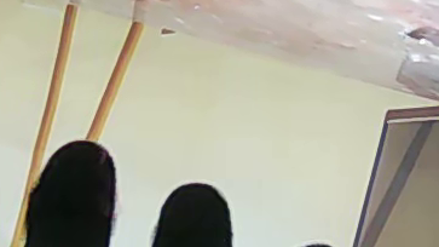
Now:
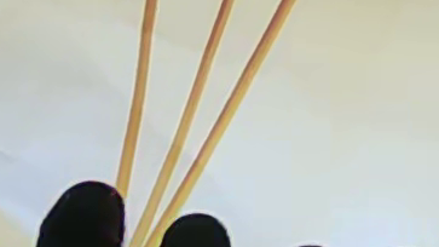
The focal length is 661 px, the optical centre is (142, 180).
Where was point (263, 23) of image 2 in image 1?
[86, 117]
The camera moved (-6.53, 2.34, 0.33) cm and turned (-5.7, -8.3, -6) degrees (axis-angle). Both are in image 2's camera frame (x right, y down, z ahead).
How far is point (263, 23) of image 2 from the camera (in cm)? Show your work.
Same point in image 1: (86, 117)
Lens distortion: small
Corrected for the turn = (86, 117) rotated by (5.7, 8.3, 6) degrees = (192, 49)
Parallax in x = 192 − 263 = -71 px
Pixels from centre = 192 − 142 = 50 px
Depth = (focal length × move right − pixels from centre × move ahead) / parallax = (661 × (-6.53) − 50 × 0.33) / (-71) = (-4316.33 − 16.5) / (-71) = -4332.83 / (-71) = 61.0 cm
